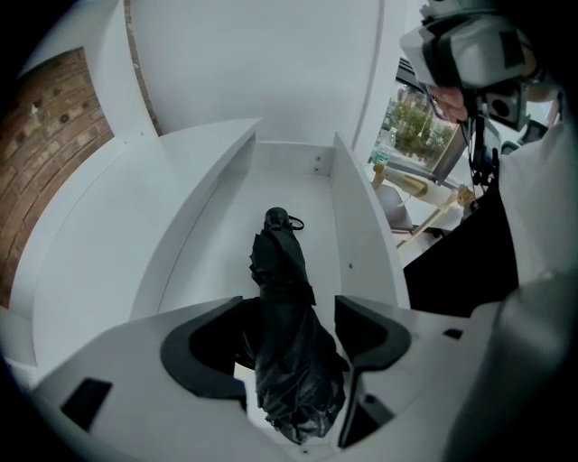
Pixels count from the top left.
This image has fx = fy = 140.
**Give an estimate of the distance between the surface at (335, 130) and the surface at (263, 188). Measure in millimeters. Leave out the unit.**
507

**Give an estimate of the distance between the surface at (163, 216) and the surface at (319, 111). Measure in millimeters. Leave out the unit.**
677

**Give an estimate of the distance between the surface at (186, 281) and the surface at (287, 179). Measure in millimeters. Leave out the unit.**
302

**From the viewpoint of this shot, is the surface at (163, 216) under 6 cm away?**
no

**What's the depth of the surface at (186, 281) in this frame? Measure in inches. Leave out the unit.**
7.1

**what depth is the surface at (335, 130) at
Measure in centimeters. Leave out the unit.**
52.8

